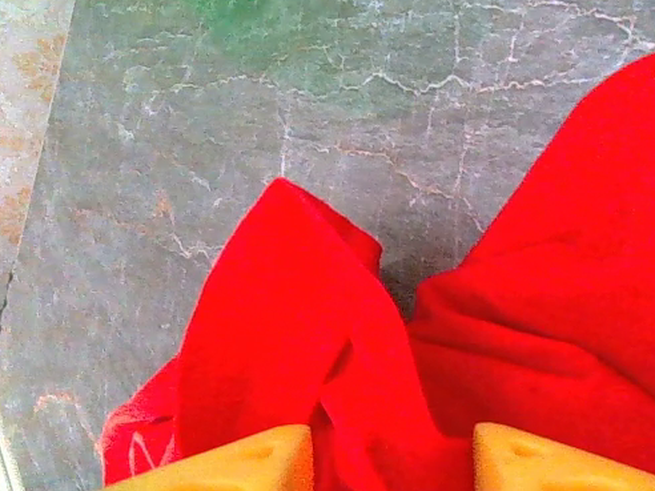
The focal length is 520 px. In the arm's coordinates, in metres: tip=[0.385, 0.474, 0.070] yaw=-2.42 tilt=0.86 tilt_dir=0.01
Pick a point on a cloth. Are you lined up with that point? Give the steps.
Cloth: at (622, 320)
Going straight down, the gripper lands at: (400, 445)
Error right in the picture ≈ 0.032 m
Error up in the picture ≈ 0.023 m
Picture right, in the arm's axes = (cos(yaw), sin(yaw)) = (cos(-2.42), sin(-2.42)) = (-0.751, -0.661)
Picture up, in the arm's axes = (-sin(yaw), cos(yaw)) = (0.661, -0.751)
Move = error right × picture right + error up × picture up = 0.032 × (-0.751, -0.661) + 0.023 × (0.661, -0.751) = (-0.009, -0.038) m
Target = tip + move = (0.385, 0.474) + (-0.009, -0.038) = (0.376, 0.436) m
Distance to move = √((-0.009)² + (-0.038)²) = 0.039 m
Lined up (within 0.02 m)? 0.039 ≥ 0.02, so no
